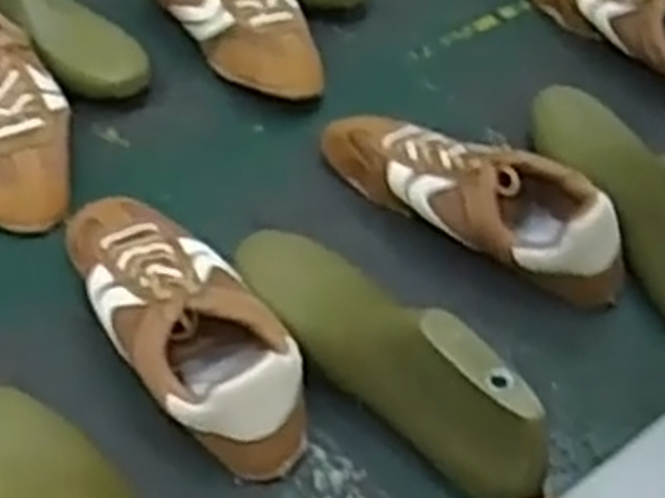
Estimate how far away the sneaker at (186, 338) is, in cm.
78.1
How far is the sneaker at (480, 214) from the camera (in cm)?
88.0
